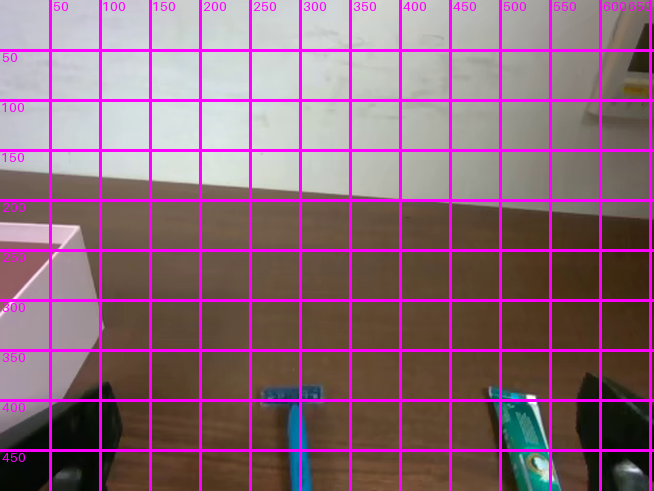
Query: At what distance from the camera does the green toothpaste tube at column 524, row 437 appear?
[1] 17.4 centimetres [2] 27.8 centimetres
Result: 2
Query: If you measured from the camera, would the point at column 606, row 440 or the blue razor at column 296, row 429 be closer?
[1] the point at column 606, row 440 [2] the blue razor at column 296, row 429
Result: 1
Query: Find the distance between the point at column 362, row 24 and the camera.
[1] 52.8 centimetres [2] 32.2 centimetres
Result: 1
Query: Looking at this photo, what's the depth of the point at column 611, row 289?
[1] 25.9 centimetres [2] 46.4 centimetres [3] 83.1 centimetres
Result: 2
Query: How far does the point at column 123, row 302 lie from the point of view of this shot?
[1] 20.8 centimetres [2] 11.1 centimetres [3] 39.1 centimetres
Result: 3
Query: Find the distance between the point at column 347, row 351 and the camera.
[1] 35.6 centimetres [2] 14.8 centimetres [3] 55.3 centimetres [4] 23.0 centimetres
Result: 1
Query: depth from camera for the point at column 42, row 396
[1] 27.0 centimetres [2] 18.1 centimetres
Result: 1
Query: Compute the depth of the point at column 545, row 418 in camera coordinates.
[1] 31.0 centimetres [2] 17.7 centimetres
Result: 1
